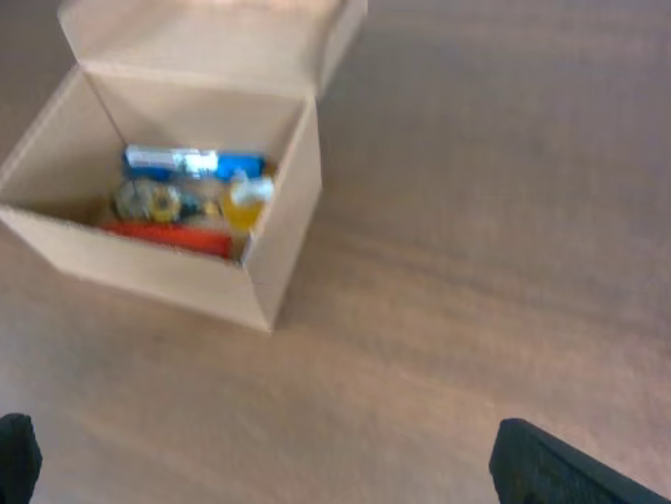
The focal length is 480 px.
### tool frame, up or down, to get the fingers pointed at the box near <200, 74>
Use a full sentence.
In the gripper's own frame, the vertical direction toward the box near <200, 74> is up.

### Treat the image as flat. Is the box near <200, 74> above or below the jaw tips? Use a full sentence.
The box near <200, 74> appears above the jaw tips in the image.

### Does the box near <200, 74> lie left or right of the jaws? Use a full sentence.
Relative to the gripper, the box near <200, 74> is on the left.

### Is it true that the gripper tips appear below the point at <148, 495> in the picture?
No.

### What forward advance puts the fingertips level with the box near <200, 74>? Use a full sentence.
The forward distance from the fingertips along the approach axis to the box near <200, 74> is 29.8 centimetres.

